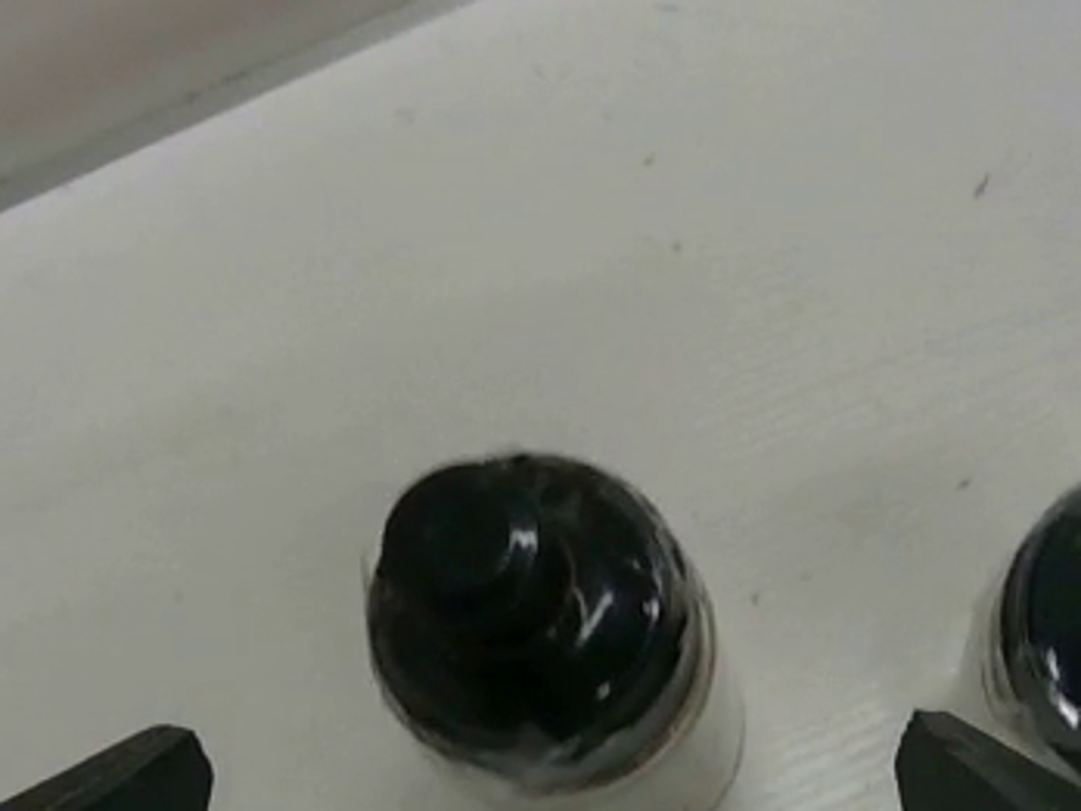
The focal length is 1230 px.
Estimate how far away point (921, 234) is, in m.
0.34
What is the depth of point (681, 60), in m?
0.38
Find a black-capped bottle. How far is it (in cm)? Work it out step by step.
Position in the image: (545, 650)
Endpoints: (392, 704), (710, 609)
Apparent size = √((710 - 392)² + (704 - 609)²) = 332 px
Physical size ≈ 5.8 cm
Distance from the camera = focal length · physical size / apparent size = 1230 · 5.8 / 332 = 21.5 cm
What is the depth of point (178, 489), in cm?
36.0
